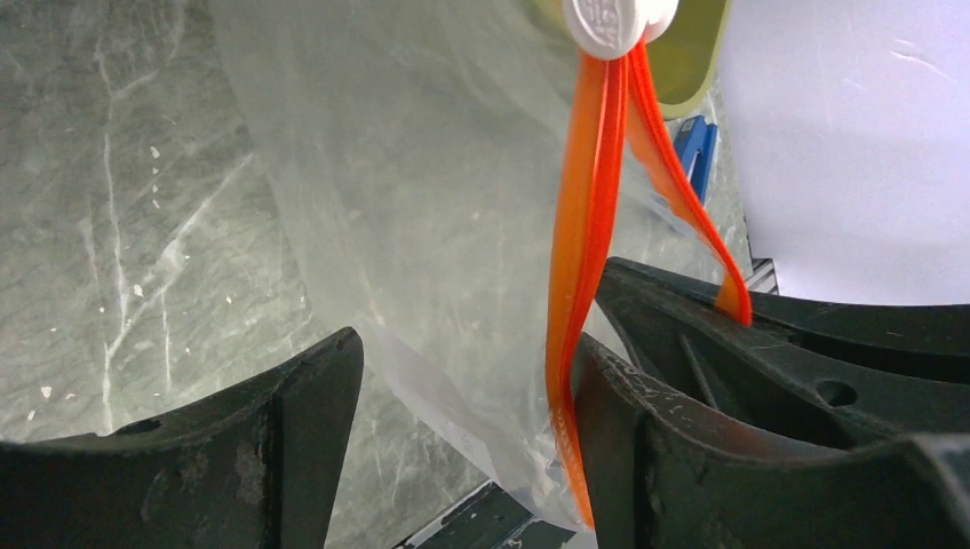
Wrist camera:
(1) With respect to the gripper, is the white slider at [607, 23] located on the left or on the right?
Solution: Right
(2) how far ahead along the gripper direction is the white slider at [607, 23]
A rough figure will do.
Solution: 1 inch
